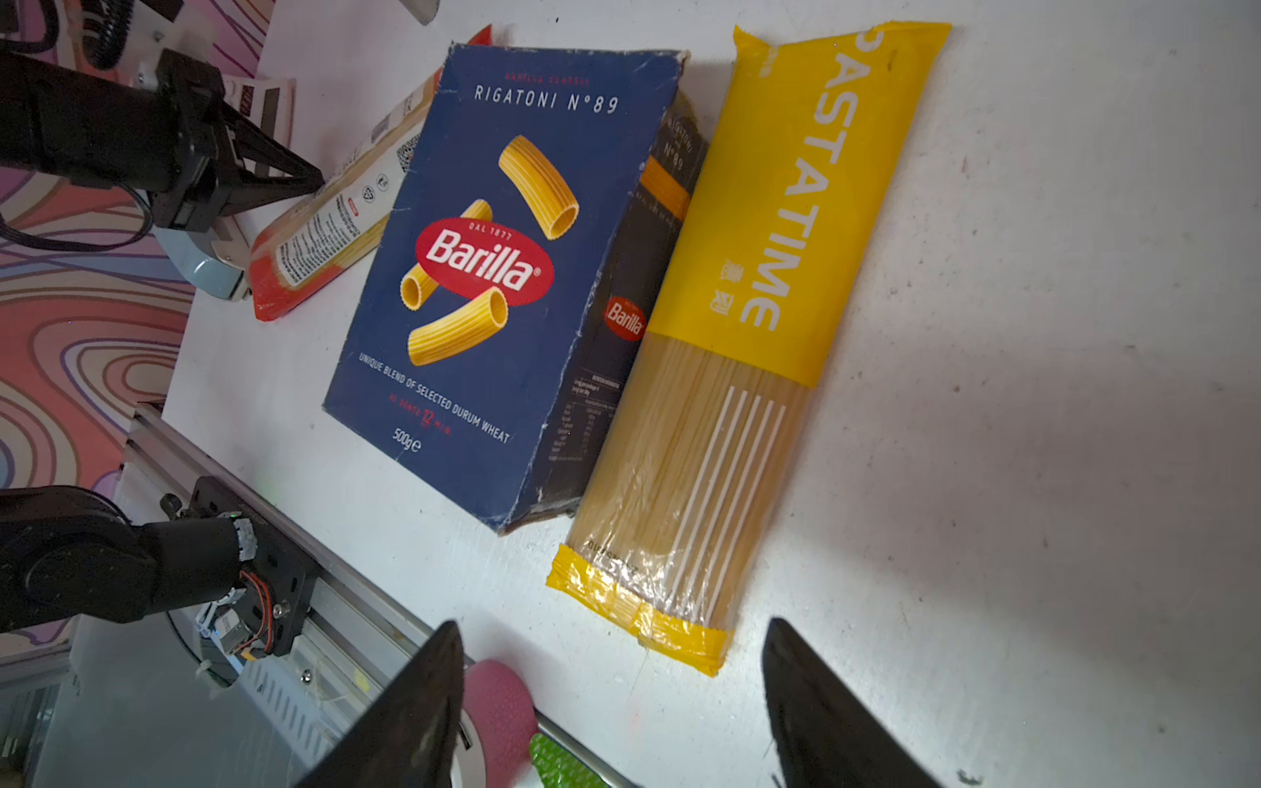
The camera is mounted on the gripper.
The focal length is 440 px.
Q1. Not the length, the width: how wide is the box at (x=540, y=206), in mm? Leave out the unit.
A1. 147

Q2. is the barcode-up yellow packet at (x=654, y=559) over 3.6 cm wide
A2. yes

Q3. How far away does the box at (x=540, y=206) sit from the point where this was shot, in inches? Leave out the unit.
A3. 7.9

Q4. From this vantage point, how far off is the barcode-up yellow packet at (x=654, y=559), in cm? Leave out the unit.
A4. 19.6

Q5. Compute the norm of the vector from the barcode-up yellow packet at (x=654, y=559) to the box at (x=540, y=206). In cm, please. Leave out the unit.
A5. 15.7

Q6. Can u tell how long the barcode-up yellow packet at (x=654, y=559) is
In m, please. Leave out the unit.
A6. 0.261

